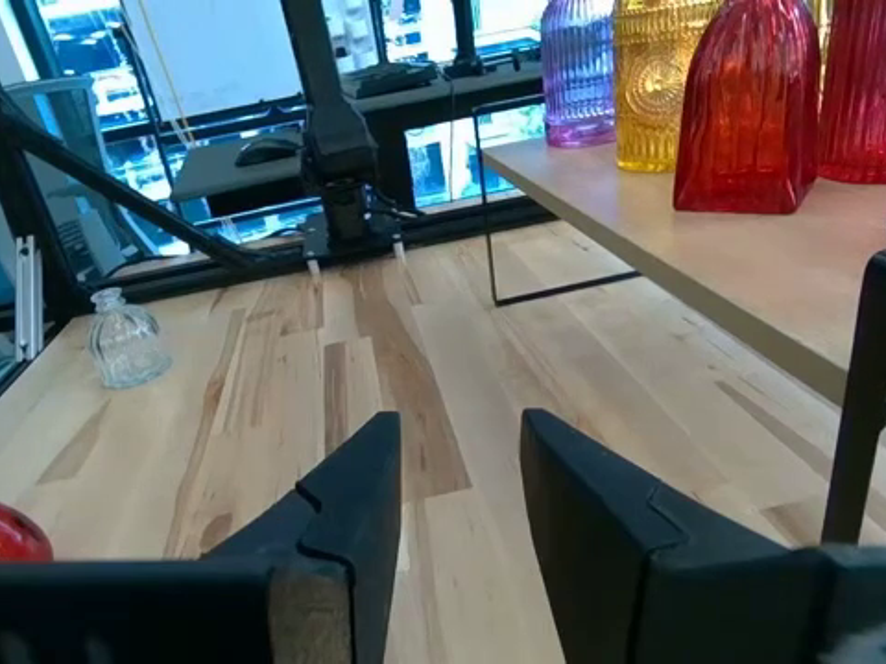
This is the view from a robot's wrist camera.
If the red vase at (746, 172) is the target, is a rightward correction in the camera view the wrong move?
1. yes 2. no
2.
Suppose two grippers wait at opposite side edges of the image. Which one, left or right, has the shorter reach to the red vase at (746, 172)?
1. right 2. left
1.
